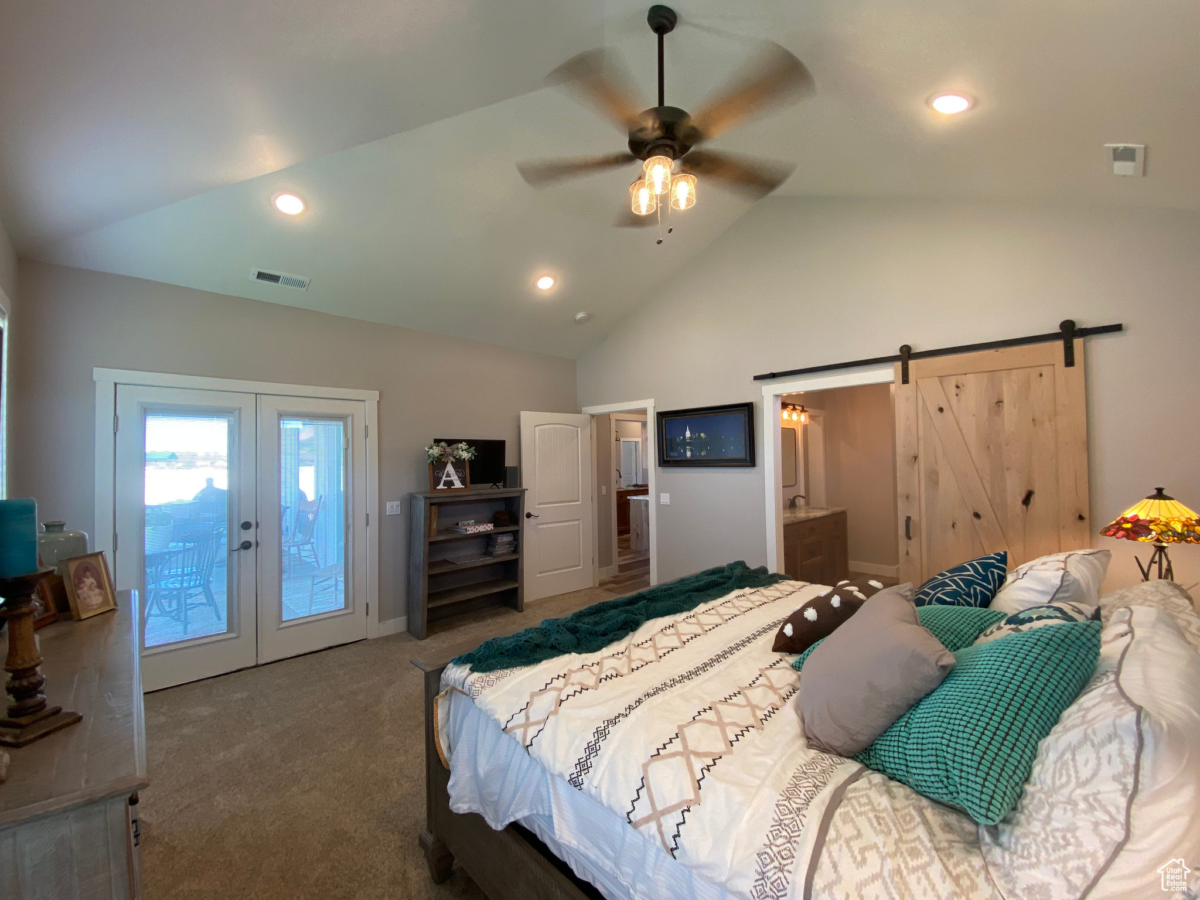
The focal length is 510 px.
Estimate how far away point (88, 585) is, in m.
1.830
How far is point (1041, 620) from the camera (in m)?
1.448
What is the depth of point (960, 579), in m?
2.047
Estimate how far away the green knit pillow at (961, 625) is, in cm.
158.9
